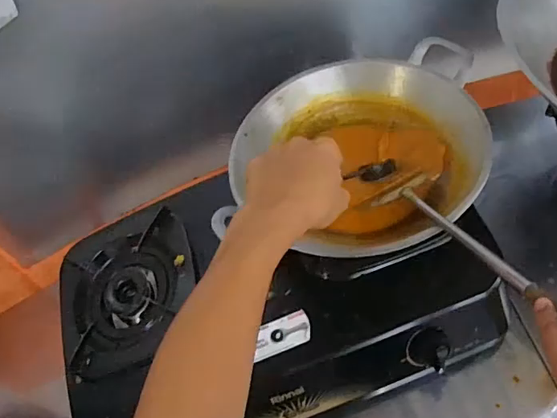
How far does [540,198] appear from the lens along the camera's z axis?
0.804 metres

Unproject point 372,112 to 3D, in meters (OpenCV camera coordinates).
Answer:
(0.117, -0.128, 0.637)

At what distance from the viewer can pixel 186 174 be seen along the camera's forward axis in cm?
88.1

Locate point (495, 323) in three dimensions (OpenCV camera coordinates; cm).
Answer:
(25.0, 13.1, 52.4)

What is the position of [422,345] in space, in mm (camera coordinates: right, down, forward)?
(161, 155, 529)

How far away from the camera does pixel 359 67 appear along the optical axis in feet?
2.121

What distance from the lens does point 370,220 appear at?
1.815 feet

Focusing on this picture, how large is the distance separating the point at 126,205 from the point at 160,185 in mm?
68

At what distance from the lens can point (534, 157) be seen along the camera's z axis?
0.816 m

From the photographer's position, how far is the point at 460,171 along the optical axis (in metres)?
0.533

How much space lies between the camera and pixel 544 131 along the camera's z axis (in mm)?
806

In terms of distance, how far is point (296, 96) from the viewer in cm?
63.4

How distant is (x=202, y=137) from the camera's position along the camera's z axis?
888 mm
